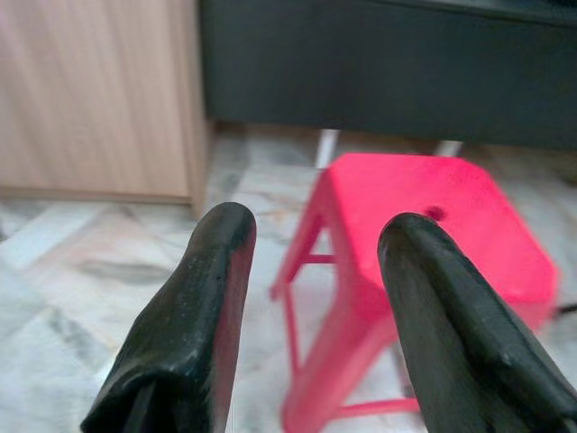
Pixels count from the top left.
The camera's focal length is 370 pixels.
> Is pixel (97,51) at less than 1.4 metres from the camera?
yes
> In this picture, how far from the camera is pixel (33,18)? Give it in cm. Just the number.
59.6
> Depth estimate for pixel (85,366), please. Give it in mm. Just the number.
701
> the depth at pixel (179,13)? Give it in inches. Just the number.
24.2
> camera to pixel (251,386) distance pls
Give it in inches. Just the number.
27.9
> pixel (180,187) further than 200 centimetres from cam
no
